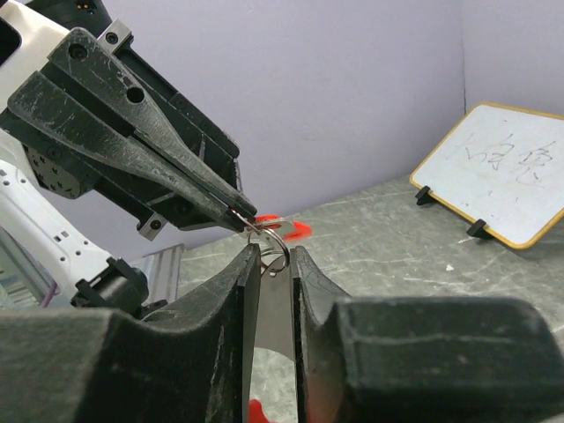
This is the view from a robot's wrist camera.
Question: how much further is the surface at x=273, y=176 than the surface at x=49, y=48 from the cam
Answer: The surface at x=273, y=176 is farther by 59.6 centimetres.

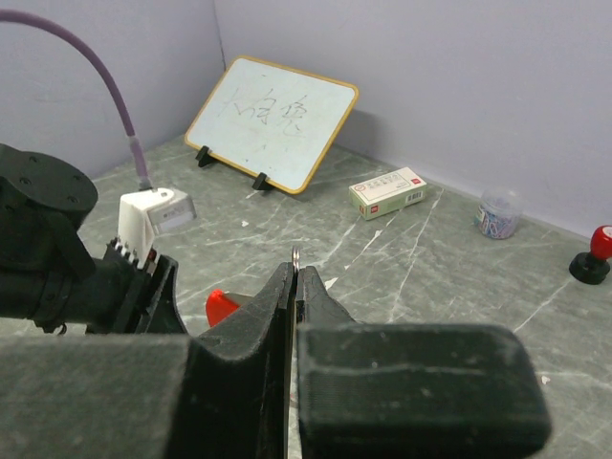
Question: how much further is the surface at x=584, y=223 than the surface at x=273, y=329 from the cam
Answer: The surface at x=584, y=223 is farther by 47.3 centimetres.

